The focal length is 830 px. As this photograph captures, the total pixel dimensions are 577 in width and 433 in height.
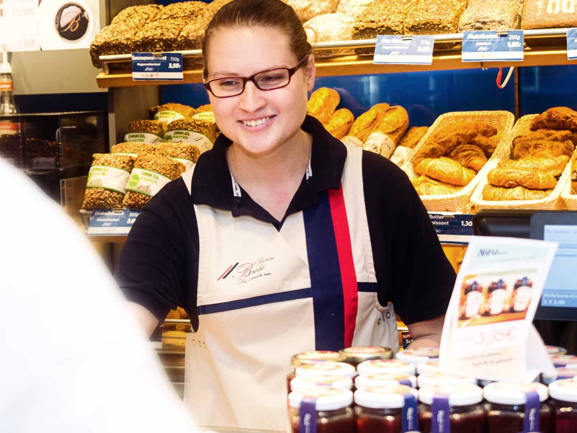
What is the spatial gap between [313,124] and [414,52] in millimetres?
663

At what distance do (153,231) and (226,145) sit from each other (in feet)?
0.95

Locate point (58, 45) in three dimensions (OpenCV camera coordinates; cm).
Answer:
(-99, -73, 351)

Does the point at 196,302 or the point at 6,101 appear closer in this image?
the point at 196,302

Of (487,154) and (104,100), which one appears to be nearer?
(487,154)

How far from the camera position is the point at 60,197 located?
3148mm

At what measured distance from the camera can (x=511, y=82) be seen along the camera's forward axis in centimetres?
321

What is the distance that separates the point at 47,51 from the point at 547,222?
102 inches

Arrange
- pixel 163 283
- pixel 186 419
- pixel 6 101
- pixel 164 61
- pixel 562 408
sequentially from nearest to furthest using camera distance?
pixel 186 419 < pixel 562 408 < pixel 163 283 < pixel 164 61 < pixel 6 101

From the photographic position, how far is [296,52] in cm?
187

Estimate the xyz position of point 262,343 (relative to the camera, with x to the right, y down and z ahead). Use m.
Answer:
(-0.06, 0.28, 1.85)

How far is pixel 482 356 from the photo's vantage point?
1083 mm

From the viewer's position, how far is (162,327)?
3.09 m

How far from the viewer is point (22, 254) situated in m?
0.42

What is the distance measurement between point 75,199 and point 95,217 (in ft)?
0.80

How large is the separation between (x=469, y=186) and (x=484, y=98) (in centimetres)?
65

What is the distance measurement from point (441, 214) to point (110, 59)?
1.32 metres

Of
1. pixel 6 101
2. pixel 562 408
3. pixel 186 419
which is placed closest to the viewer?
pixel 186 419

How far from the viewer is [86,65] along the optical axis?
336cm

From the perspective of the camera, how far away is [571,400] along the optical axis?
1029 mm

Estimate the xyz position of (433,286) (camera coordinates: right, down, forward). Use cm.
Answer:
(32, 16, 186)

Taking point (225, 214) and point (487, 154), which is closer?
point (225, 214)

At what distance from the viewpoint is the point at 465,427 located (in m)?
1.02
